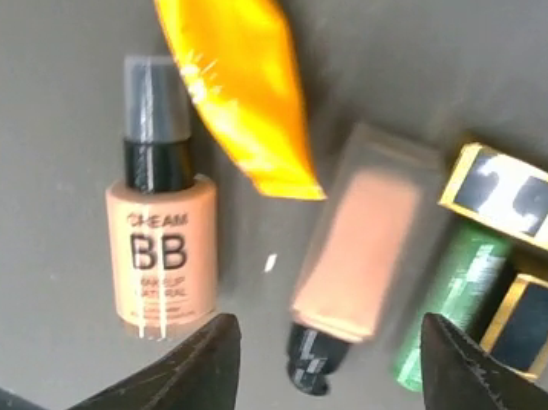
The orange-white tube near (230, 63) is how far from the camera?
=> approximately 18.8 cm
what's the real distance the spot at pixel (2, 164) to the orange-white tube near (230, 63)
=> approximately 11.0 cm
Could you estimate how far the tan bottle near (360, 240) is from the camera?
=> approximately 19.6 cm
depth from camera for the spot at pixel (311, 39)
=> approximately 20.8 cm
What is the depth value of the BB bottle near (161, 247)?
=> approximately 20.4 cm
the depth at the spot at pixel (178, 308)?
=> approximately 21.4 cm
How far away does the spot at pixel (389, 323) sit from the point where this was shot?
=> approximately 23.5 cm
